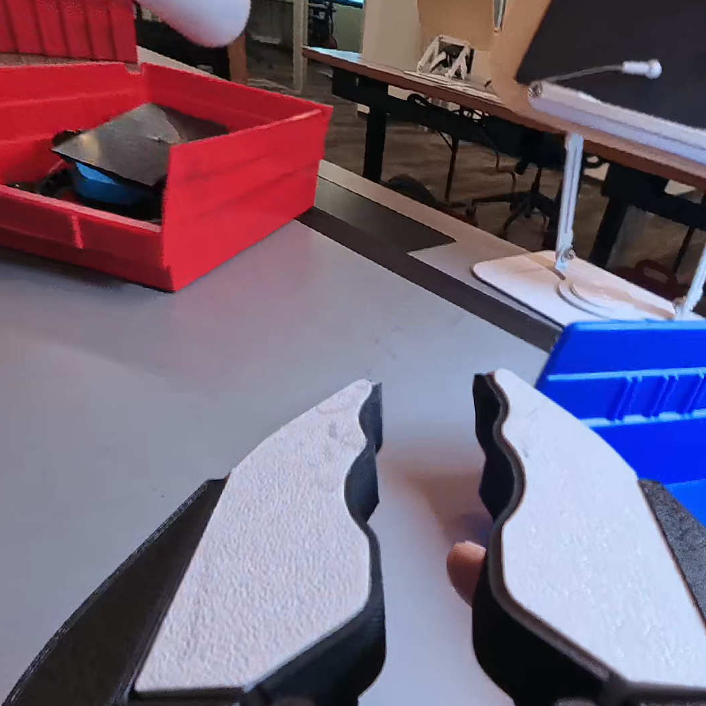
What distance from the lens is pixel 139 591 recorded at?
7.6 cm

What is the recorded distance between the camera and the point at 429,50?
2154 mm

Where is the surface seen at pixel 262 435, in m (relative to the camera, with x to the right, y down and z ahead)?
(-0.047, 0.048, 0.303)

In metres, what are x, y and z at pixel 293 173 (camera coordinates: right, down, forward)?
(-0.051, -0.164, 0.561)

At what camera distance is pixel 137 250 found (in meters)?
0.408

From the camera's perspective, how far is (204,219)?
0.436 metres

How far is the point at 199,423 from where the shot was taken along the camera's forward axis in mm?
308

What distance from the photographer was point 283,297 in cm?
45.3

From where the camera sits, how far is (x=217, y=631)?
0.223 feet

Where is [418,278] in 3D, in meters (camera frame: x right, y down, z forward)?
(0.066, -0.065, 0.519)

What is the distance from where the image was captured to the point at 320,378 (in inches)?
14.01

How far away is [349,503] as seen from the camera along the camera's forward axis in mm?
89

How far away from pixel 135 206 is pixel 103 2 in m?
0.589
